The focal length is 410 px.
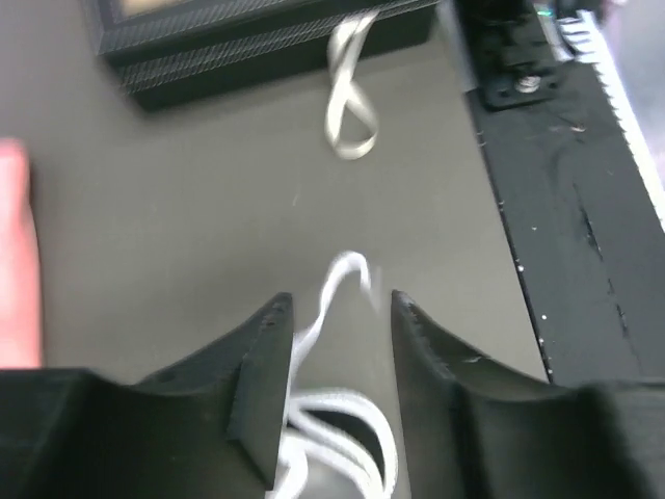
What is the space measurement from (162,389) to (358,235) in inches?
9.85

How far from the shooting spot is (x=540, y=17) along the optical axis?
34.5 cm

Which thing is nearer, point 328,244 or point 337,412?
point 337,412

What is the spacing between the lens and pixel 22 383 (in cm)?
3.4

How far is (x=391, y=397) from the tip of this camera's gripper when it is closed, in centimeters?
16.1

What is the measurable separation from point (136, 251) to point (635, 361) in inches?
14.62

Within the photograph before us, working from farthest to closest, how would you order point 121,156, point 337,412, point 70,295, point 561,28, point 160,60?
point 561,28, point 121,156, point 70,295, point 160,60, point 337,412

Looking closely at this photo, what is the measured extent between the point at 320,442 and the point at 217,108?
0.264 m

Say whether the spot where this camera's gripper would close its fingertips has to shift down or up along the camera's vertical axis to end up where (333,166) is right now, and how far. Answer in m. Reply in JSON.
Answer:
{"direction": "up", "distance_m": 0.085}

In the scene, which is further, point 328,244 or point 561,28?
point 561,28

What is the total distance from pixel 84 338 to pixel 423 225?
0.860 feet

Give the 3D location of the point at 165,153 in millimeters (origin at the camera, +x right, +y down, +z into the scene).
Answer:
(-138, -77, 323)

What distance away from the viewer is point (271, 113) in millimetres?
331

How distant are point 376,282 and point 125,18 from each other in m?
0.243

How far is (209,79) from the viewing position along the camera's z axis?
0.304 metres

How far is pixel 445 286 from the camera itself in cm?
30.0

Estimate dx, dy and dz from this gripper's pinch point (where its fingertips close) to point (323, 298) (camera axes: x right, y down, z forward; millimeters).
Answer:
(-11, 16, 148)

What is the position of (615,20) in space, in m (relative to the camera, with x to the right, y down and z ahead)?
(0.246, -0.203, 0.355)

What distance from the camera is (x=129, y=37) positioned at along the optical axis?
25.6 cm

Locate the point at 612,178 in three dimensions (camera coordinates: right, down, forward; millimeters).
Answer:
(216, -57, 316)

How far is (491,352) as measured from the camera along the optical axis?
28.9 centimetres

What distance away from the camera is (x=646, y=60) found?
13.56 inches

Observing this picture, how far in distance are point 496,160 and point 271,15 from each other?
198 millimetres

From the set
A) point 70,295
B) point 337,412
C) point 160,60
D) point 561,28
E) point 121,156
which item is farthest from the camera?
point 561,28

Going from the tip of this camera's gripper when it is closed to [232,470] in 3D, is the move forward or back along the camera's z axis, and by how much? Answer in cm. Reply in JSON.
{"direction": "back", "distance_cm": 8.0}

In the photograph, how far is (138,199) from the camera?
31.4cm
